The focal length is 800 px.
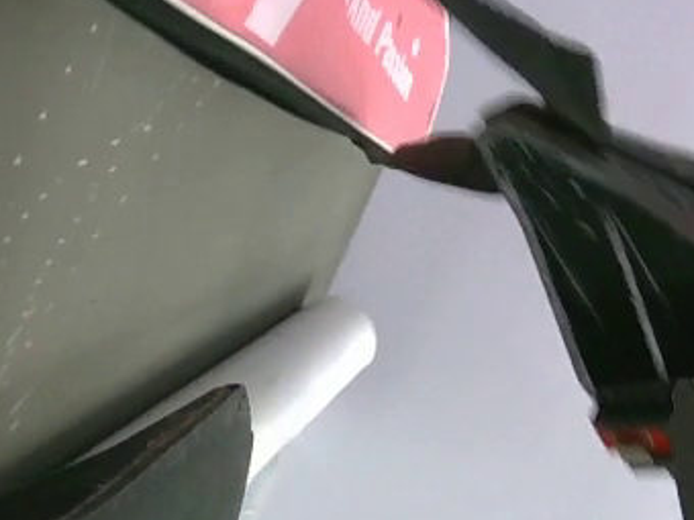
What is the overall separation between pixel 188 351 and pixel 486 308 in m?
0.340

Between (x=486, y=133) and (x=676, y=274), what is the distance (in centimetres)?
5.7

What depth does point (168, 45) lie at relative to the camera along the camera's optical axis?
29.0cm

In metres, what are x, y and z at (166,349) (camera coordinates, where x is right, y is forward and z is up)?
(-0.091, 0.423, -0.047)

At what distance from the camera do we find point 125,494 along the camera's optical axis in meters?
0.097

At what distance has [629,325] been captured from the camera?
0.198 meters

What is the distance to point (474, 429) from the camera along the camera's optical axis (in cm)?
74.5

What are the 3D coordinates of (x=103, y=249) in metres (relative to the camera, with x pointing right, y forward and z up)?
(-0.091, 0.317, 0.003)

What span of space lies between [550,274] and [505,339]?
0.526 meters

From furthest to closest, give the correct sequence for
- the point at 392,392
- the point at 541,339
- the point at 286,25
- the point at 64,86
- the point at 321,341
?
the point at 392,392 → the point at 541,339 → the point at 321,341 → the point at 286,25 → the point at 64,86

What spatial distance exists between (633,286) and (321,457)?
0.649 m

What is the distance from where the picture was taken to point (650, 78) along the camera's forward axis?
64.0 centimetres

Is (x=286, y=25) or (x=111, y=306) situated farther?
(x=111, y=306)

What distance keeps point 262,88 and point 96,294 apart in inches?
4.40

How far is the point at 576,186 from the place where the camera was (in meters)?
0.188

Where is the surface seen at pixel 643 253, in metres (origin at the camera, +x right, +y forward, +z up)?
(0.072, 0.187, 0.002)

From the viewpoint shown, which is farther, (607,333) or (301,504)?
(301,504)

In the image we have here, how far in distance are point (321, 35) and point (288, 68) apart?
2.8 cm

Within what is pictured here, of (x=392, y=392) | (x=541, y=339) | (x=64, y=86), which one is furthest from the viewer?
(x=392, y=392)

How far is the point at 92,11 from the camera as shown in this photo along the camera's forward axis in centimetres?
24.6

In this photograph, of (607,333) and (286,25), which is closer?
(607,333)

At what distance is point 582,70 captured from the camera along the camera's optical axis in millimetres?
182

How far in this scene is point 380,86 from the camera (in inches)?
16.22
